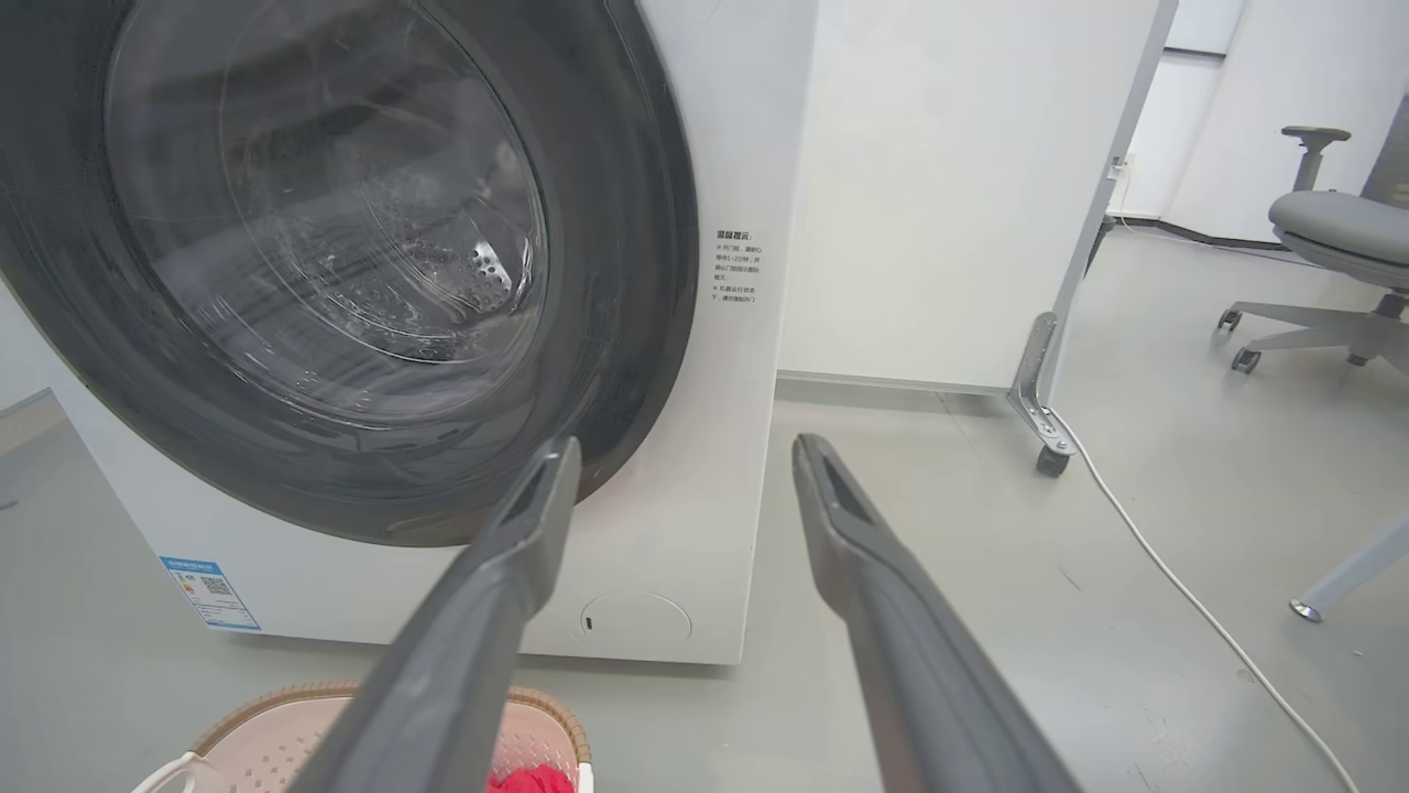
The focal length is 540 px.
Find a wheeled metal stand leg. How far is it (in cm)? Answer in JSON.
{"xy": [1025, 398], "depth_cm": 109.4}
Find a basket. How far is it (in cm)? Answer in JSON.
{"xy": [251, 750], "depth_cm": 39.9}
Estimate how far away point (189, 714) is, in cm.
55.1
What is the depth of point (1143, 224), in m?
2.829
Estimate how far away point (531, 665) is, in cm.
62.9
